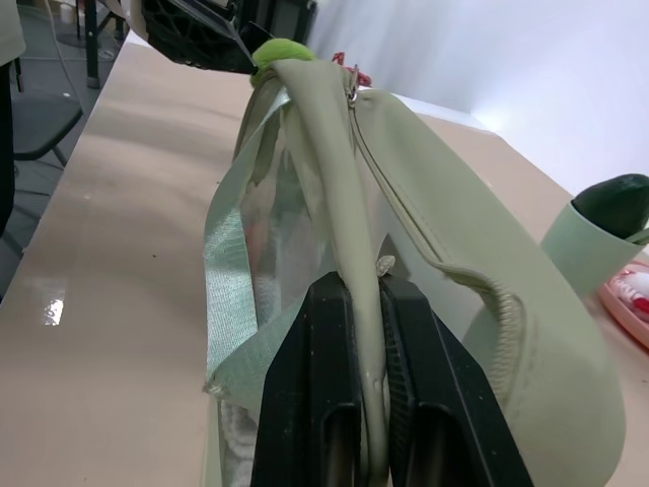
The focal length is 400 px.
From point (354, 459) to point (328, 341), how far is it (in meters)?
0.018

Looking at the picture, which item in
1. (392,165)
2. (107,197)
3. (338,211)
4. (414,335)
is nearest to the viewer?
(414,335)

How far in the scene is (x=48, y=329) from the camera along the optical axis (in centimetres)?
21.9

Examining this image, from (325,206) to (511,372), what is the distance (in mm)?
58

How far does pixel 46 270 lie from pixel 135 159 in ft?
0.522

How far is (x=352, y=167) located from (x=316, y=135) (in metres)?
0.018

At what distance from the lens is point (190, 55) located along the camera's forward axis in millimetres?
213

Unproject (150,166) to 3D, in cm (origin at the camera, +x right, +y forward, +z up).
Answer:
(-15.9, 37.5, 7.1)

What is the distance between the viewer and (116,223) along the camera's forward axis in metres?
0.301

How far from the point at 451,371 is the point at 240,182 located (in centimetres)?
14.9

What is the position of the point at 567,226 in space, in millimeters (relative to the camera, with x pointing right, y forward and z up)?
(222, 357, 14)

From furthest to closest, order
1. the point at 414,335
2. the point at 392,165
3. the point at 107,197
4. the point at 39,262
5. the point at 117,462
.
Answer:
1. the point at 107,197
2. the point at 39,262
3. the point at 117,462
4. the point at 392,165
5. the point at 414,335

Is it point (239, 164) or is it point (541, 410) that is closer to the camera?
point (541, 410)

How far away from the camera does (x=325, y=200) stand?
0.337 ft

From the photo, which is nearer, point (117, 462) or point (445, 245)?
point (445, 245)

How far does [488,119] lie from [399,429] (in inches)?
37.57

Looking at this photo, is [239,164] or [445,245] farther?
[239,164]

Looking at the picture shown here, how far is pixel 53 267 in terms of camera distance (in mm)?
253

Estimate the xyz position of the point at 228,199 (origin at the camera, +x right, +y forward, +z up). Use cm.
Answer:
(-4.4, 19.4, 2.1)

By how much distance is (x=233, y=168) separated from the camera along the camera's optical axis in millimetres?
193

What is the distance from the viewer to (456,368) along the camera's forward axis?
0.064 m

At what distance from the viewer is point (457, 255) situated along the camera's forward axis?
0.097 metres

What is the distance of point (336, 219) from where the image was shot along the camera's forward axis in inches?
3.69
